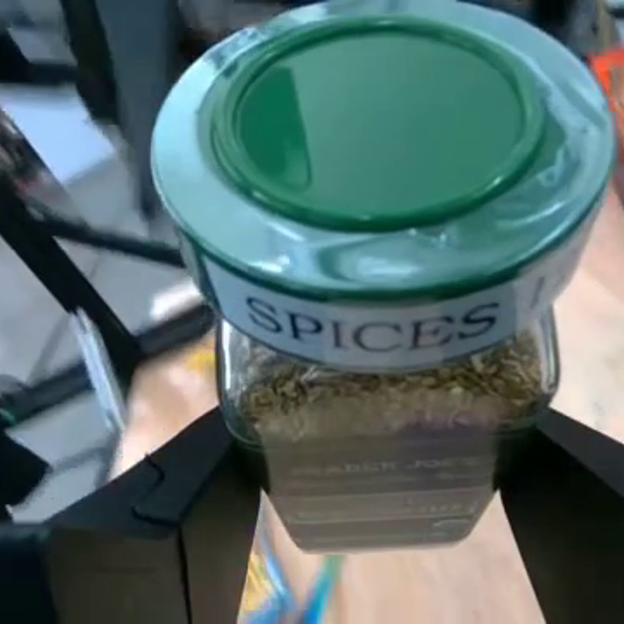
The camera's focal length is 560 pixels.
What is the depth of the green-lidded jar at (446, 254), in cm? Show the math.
Physical size ≈ 4.0 cm
Opposite edges: (222, 320), (597, 211)
Apparent size = sqrt((597 - 222)^2 + (320 - 211)^2) = 391 px
Distance from the camera = focal length * physical size / apparent size = 560 * 4.0 / 391 = 5.7 cm
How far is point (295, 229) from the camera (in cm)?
5.5
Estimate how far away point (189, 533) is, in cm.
6.2
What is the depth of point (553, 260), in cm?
5.4
